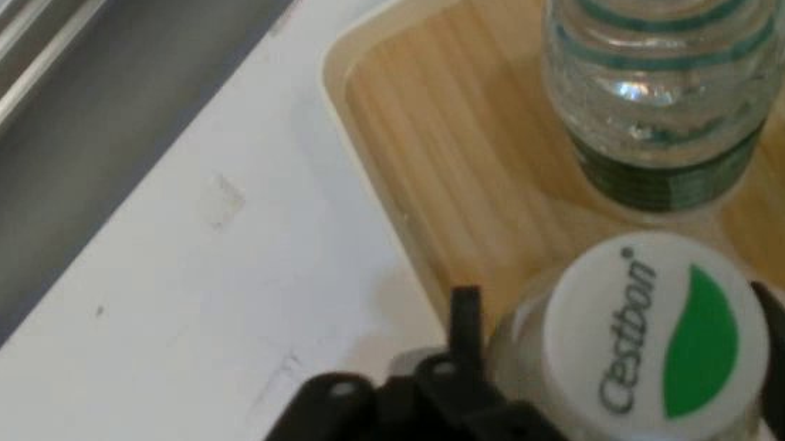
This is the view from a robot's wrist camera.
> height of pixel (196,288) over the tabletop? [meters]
0.000
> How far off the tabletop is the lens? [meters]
0.326
